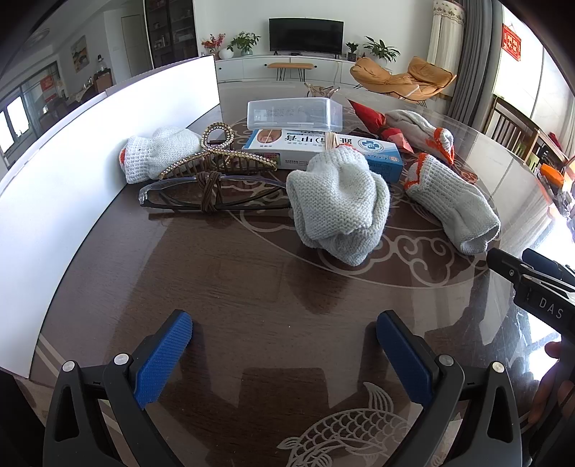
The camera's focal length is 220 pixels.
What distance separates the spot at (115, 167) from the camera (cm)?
17.7cm

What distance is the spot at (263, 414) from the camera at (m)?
0.092m

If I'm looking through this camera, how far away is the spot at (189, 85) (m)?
0.237m

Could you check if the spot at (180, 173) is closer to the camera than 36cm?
Yes

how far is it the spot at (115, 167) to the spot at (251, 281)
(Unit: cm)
19.8cm

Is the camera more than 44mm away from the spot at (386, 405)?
Yes

